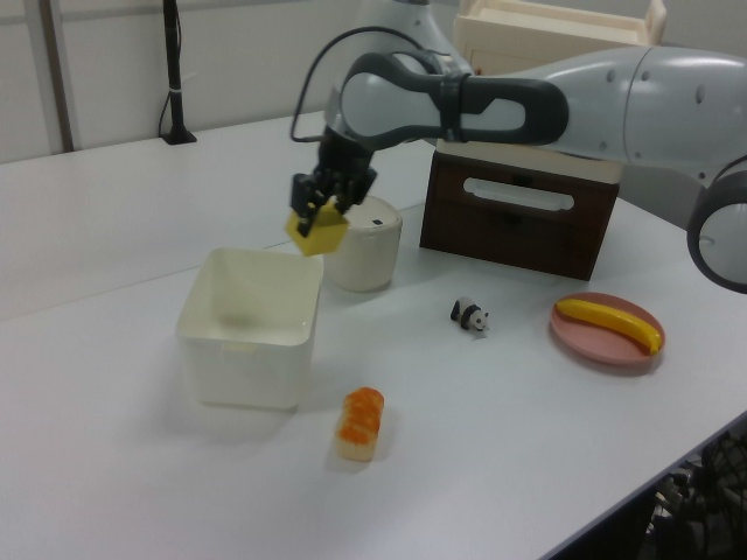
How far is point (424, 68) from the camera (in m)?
0.77
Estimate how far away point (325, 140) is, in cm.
93.7
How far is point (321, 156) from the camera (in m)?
0.95
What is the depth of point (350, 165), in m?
0.94
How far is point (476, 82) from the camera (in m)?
0.69
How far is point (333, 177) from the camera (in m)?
0.97
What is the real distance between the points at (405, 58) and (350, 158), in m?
0.19
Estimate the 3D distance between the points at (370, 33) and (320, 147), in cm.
17.9
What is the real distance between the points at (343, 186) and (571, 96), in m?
0.41
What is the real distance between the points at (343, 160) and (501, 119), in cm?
29.6
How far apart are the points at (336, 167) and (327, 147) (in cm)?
2.8
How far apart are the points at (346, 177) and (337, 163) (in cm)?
5.3
